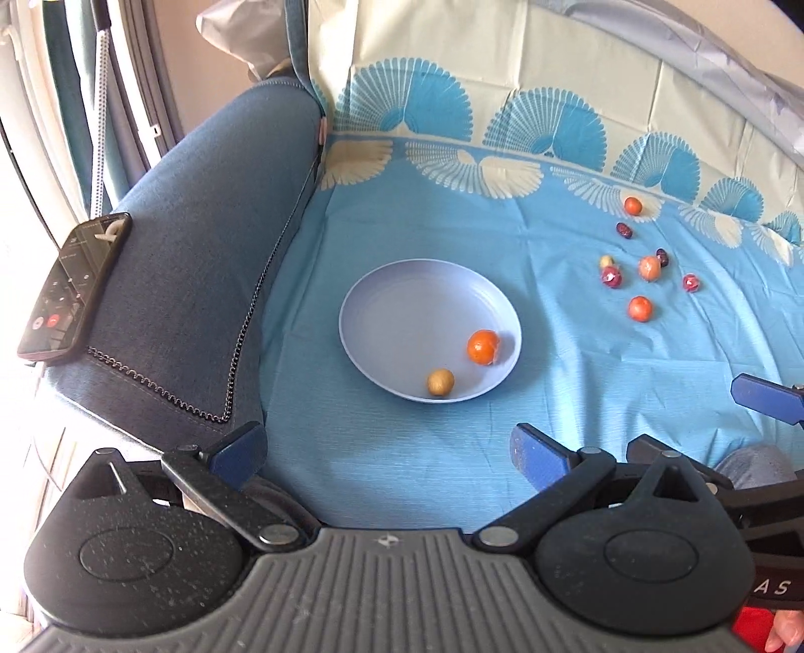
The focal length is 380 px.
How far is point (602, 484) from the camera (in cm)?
7.8
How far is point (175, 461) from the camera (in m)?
0.083
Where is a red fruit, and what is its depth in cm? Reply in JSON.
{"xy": [609, 275], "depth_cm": 46.9}
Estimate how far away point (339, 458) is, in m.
0.327
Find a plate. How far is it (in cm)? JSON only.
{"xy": [408, 318], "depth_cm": 42.6}
